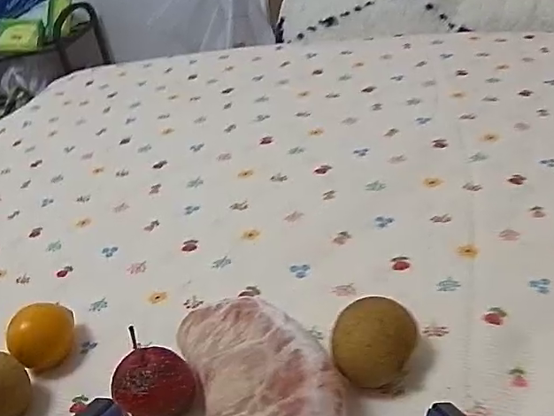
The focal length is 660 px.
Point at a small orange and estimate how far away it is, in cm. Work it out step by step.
Location: (42, 330)
Opposite edges: (40, 303), (40, 371)
Apparent size = 371 − 303 = 68 px
Actual size ≈ 2.4 cm
Distance from the camera = focal length × actual size / apparent size = 660 × 2.4 / 68 = 23.3 cm
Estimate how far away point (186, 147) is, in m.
0.348
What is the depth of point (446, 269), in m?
0.232
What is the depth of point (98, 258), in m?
0.281
